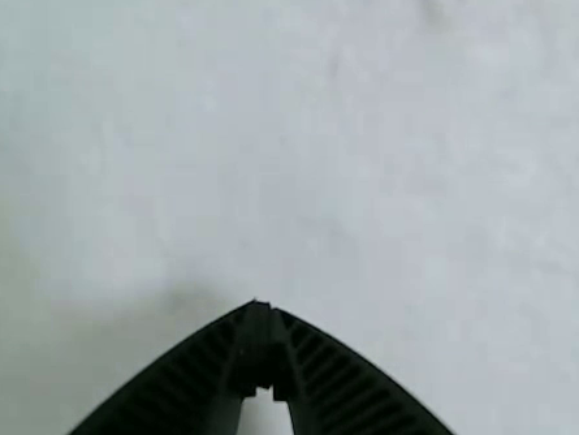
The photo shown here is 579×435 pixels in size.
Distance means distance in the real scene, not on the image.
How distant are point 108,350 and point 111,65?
2.92 inches

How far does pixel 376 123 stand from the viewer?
148mm

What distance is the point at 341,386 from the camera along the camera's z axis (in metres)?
0.104

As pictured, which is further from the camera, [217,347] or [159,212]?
[159,212]

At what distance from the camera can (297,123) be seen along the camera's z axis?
149 millimetres

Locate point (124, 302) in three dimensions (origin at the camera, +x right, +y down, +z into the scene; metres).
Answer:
(-0.042, 0.022, 0.149)

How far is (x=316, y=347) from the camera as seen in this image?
0.383 ft

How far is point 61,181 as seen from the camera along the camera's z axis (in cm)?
15.5

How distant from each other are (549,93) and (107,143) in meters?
0.113

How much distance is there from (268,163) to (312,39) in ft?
0.113

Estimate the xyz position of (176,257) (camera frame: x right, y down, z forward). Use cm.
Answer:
(-2.9, 1.0, 14.9)

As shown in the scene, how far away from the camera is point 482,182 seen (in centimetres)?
14.2

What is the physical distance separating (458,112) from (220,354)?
8.3 cm

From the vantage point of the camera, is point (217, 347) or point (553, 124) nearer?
point (217, 347)

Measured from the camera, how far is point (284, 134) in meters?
0.149

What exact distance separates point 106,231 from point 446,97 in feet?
0.304

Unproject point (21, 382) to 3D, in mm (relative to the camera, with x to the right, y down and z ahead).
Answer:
(-68, 42, 150)

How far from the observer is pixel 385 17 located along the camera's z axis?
0.153 m

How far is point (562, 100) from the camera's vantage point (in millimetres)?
145
